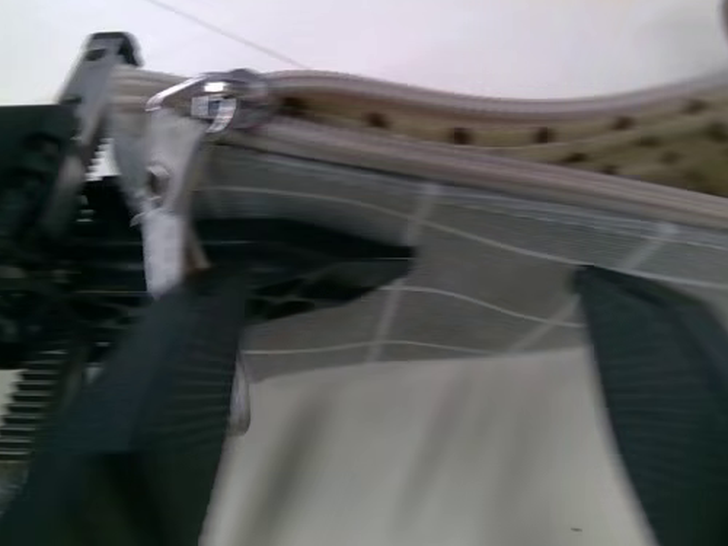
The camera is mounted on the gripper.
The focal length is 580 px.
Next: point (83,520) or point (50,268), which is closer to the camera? point (83,520)
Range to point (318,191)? about 106 mm
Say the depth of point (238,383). about 92 mm
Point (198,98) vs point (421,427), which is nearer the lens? point (198,98)
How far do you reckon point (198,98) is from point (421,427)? about 127 mm
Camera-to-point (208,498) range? about 75 mm
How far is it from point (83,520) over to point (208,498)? about 20 mm
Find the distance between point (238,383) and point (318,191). about 37 mm
